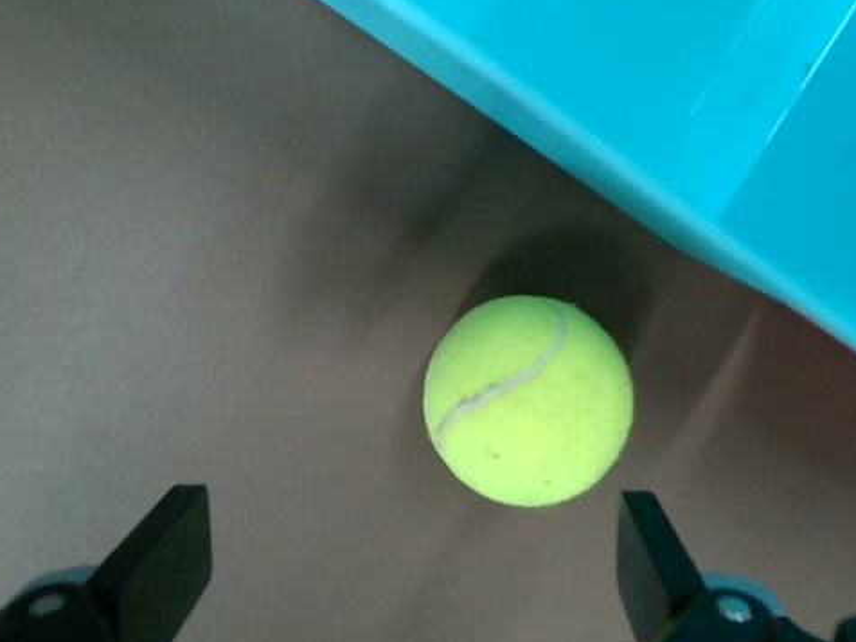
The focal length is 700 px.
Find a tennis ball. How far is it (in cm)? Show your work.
Position in the image: (526, 380)
Endpoints: (527, 297), (527, 506)
Apparent size = 506 - 297 = 209 px
Actual size ≈ 6.4 cm
Distance = focal length × actual size / apparent size = 700 × 6.4 / 209 = 21.4 cm
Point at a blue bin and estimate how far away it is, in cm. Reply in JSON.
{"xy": [761, 24], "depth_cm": 26.3}
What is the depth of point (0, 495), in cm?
23.8
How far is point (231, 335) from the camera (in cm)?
24.3
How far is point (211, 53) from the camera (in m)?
0.229
